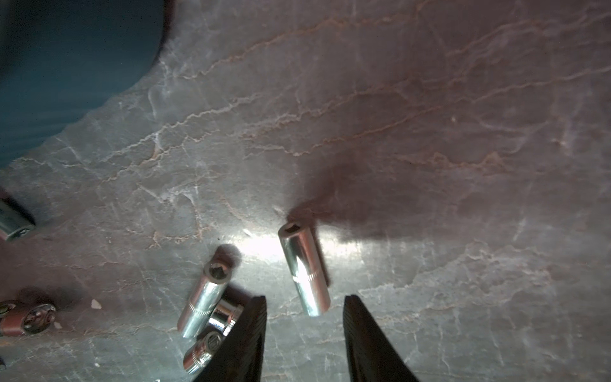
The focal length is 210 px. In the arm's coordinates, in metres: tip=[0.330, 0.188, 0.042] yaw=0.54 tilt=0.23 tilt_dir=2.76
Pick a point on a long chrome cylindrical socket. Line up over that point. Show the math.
Long chrome cylindrical socket: pixel (298, 243)
Spot straight below the gripper: (307, 278)
Offset right in the image ≈ -0.006 m
Offset up in the image ≈ 0.020 m
Image right, in the arm's axes = (cos(yaw), sin(yaw)) = (cos(0.54), sin(0.54)) = (0.858, 0.514)
Image up, in the arm's axes = (-sin(yaw), cos(yaw)) = (-0.514, 0.858)
Move = offset right × image right + offset up × image up = -0.006 × (0.858, 0.514) + 0.020 × (-0.514, 0.858) = (-0.015, 0.014) m
Target = tip + move = (0.330, 0.188) + (-0.015, 0.014) = (0.315, 0.202) m
Length of the move = √((-0.015)² + 0.014²) = 0.021 m
Lined up already (within 0.02 m)? 0.021 ≥ 0.02, so no
